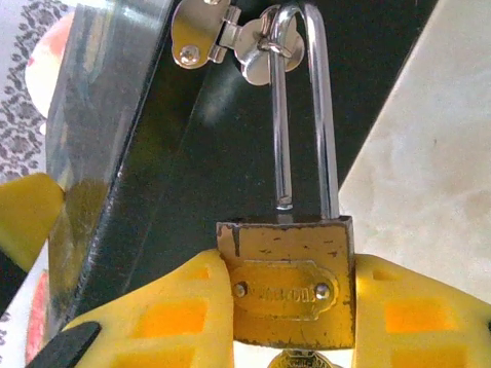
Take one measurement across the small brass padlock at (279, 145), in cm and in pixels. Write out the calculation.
True size ≈ 6.8 cm
Endpoints: (272, 24), (291, 347)
Apparent size = √((291 - 272)² + (347 - 24)²) = 324 px
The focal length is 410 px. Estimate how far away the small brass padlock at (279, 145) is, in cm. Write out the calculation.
Distance from the camera = focal length × true size / apparent size = 410 × 6.8 / 324 = 8.6 cm
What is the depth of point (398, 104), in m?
0.145
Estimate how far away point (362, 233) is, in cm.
14.7
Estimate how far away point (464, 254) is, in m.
0.116
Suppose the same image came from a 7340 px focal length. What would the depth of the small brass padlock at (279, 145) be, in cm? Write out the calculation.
Distance from the camera = focal length × true size / apparent size = 7340 × 6.8 / 324 = 154.0 cm
